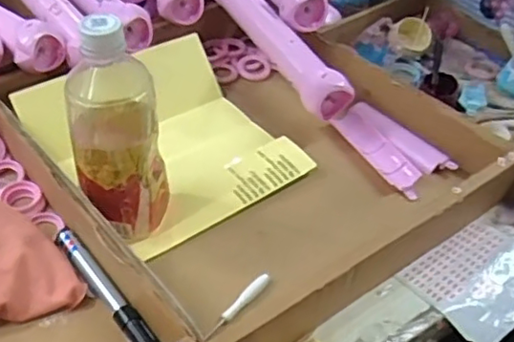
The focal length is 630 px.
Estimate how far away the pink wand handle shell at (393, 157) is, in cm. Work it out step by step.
Endpoints: (359, 101), (453, 171)
Physical size ≈ 11.5 cm
Size in pixels = √((453 - 359)² + (171 - 101)²) = 117 px
Distance = focal length × physical size / size in pixels = 630 × 11.5 / 117 = 61.9 cm
